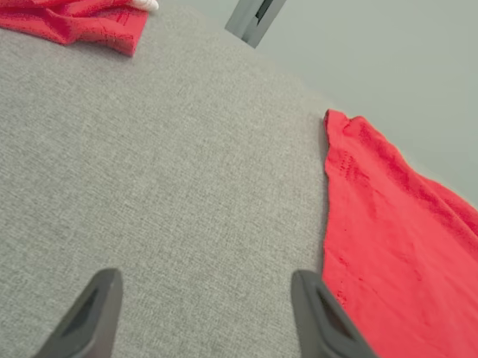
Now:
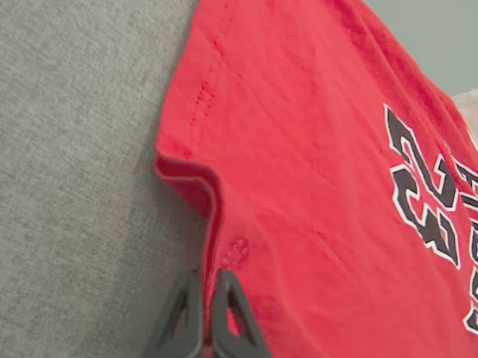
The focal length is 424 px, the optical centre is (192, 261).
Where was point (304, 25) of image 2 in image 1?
[402, 227]
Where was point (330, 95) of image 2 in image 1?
[432, 278]
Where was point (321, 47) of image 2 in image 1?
[418, 240]
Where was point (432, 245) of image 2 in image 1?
out of view
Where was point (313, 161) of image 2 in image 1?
[427, 336]
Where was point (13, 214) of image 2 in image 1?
out of view
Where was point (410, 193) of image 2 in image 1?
out of view
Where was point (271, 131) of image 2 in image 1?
[390, 317]
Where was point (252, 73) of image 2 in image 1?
[370, 275]
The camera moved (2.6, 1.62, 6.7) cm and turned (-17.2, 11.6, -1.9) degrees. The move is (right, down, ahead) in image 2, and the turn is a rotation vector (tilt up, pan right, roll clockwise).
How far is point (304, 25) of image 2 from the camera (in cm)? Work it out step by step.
Match in image 1: (402, 227)
Lens distortion: small
Corrected for the turn = (402, 227) rotated by (17.2, -11.6, 1.9) degrees = (316, 105)
Shift in y = 105 - 25 = 80 px
Pixels from centre = 105 - 261 = -156 px
Depth = (focal length · move down - pixels from centre · move ahead) / shift = (424 · 1.62 - (-156) · 6.7) / 80 = (686.88 - (-1045.2)) / 80 = 1732.08 / 80 = 21.7 cm
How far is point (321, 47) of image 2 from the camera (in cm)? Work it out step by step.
Match in image 1: (418, 240)
Lens distortion: small
Corrected for the turn = (418, 240) rotated by (17.2, -11.6, 1.9) degrees = (329, 120)
Shift in y = 120 - 47 = 73 px
Pixels from centre = 120 - 261 = -141 px
Depth = (focal length · move down - pixels from centre · move ahead) / shift = (424 · 1.62 - (-141) · 6.7) / 73 = (686.88 - (-944.7)) / 73 = 1631.58 / 73 = 22.4 cm
